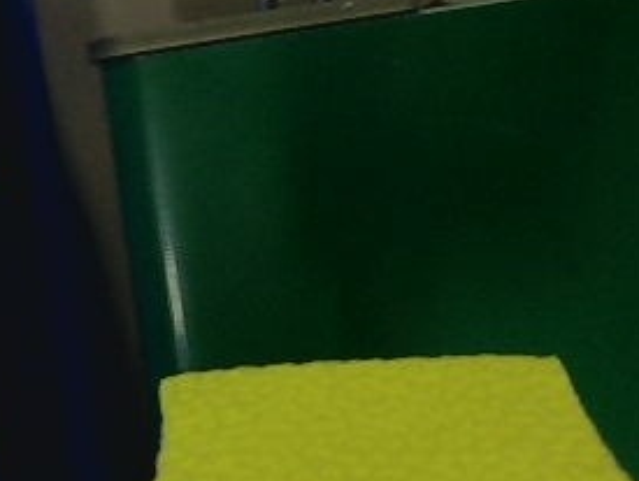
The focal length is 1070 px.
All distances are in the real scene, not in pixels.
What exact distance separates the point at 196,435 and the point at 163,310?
122mm

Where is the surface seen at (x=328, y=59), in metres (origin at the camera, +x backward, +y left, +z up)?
(-0.256, -0.002, 0.044)

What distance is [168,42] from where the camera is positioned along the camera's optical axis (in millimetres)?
254

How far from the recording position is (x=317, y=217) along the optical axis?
261mm

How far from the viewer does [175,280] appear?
262mm

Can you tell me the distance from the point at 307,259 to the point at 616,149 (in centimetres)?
8.0

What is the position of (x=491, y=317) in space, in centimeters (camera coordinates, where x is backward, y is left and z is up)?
(-26.5, -4.2, -1.9)

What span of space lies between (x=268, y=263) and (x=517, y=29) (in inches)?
3.25

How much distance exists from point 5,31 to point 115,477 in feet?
0.47

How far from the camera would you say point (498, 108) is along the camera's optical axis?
10.21 inches

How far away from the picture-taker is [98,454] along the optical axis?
33.9 centimetres

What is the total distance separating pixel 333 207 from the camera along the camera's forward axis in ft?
0.85

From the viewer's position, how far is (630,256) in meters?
0.27

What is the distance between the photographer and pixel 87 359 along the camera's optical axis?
335 millimetres

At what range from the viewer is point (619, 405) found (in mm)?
269

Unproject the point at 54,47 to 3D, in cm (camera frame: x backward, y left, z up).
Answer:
(-32.4, 8.1, 5.9)

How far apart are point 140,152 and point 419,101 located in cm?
6.8

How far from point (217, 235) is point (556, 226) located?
8.3 cm
